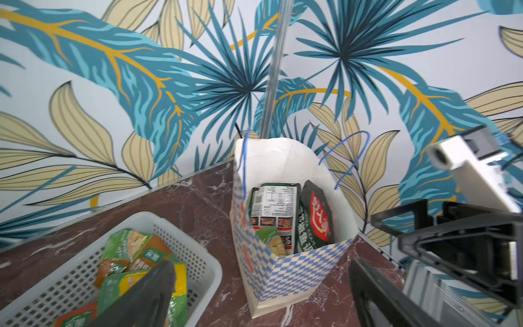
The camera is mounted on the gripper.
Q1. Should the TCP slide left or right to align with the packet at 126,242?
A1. left

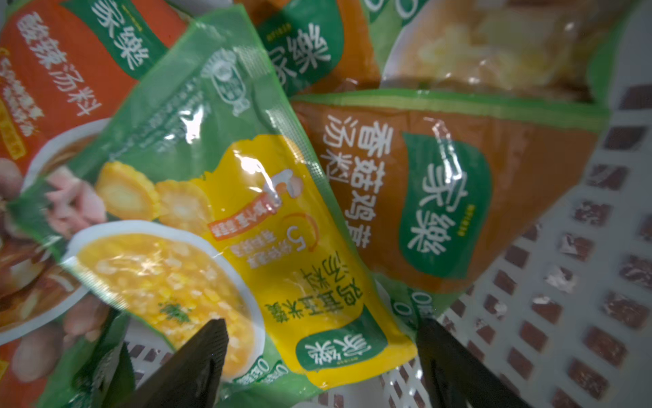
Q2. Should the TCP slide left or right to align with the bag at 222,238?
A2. left

